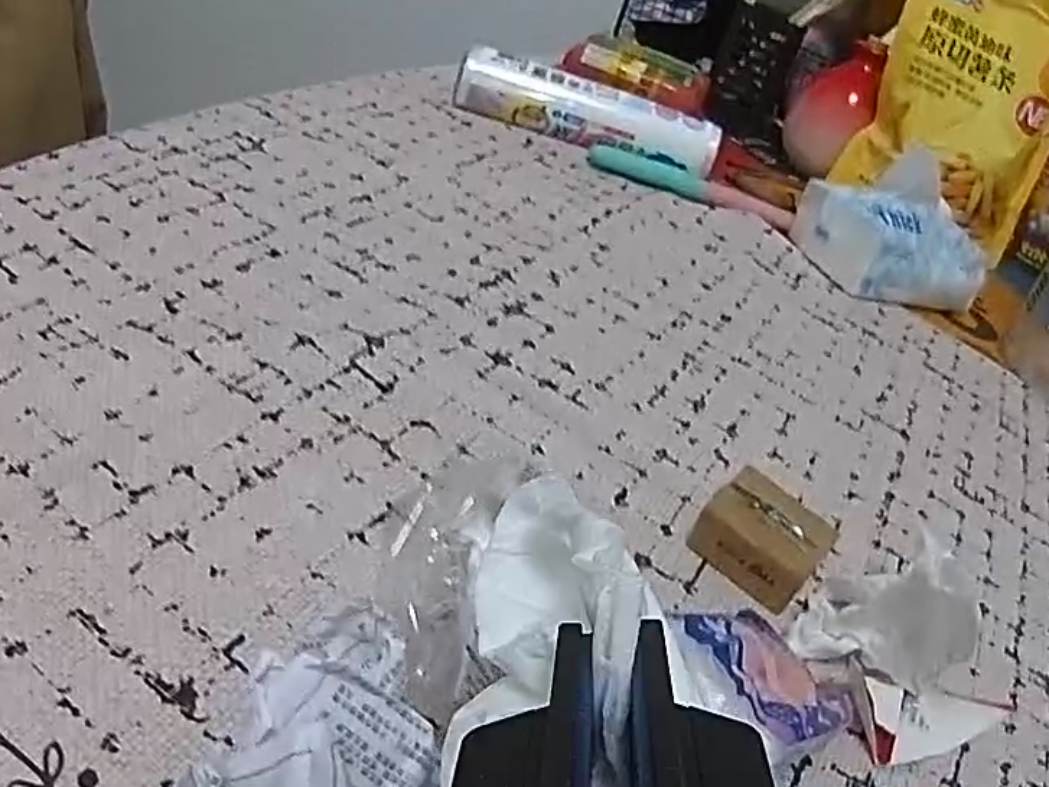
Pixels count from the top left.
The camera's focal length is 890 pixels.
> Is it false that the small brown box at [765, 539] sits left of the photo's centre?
yes
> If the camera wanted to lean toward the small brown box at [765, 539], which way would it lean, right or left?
right
